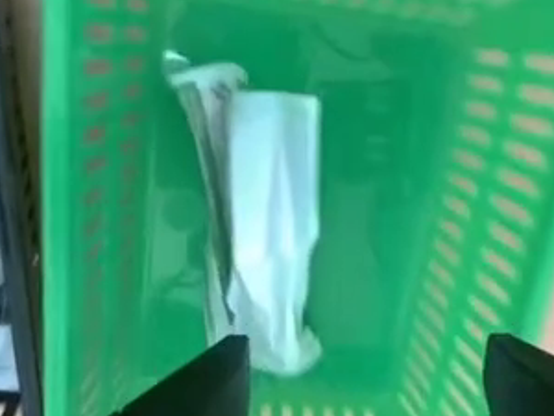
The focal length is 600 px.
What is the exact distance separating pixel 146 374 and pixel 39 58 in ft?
0.322

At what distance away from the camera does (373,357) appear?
193 mm

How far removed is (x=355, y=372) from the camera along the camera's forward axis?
195 millimetres

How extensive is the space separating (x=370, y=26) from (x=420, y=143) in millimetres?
35

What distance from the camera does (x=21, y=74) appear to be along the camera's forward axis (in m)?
0.162

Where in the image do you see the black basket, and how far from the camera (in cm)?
(6, 189), 12.1 cm

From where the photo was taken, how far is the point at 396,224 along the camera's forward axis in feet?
0.591

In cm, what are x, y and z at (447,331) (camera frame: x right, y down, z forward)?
(5.0, 3.6, 16.9)

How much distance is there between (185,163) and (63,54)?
6.3 cm

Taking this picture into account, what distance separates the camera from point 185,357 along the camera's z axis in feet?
0.626

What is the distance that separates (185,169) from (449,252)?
0.080 meters

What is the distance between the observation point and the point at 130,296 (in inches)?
6.82

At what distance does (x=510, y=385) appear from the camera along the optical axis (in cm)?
9.1

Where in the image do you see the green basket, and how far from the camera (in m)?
[525,189], 0.139 m

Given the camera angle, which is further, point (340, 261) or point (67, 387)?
point (340, 261)

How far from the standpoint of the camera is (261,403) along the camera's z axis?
0.627 feet

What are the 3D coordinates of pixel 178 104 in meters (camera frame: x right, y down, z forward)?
(-0.027, -0.028, 0.168)
